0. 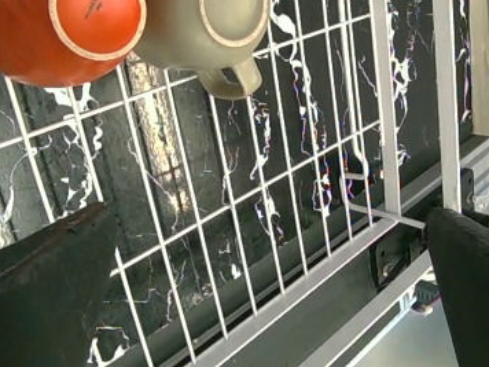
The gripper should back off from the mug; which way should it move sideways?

right

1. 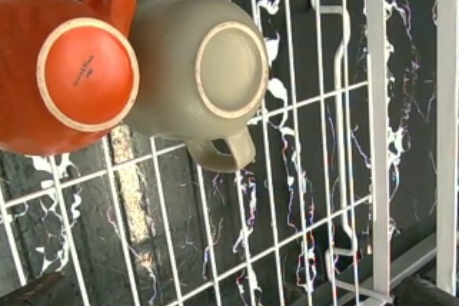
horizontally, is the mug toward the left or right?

left

